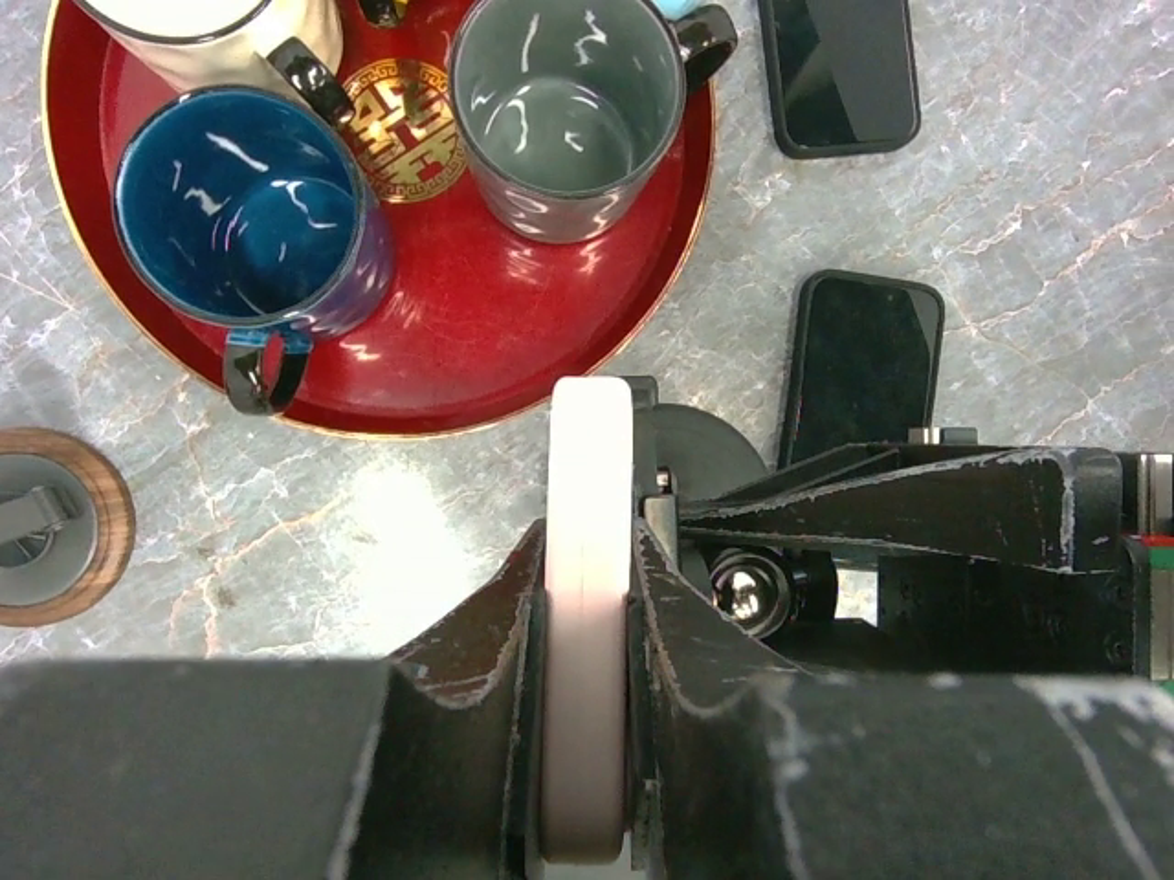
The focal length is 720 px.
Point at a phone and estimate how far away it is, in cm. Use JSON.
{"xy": [841, 74], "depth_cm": 36.3}
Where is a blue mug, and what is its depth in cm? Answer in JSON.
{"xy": [250, 224], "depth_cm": 32.9}
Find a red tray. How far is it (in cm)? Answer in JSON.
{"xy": [490, 312], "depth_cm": 35.4}
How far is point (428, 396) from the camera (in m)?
0.35
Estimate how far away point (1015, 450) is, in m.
0.14
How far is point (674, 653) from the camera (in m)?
0.08
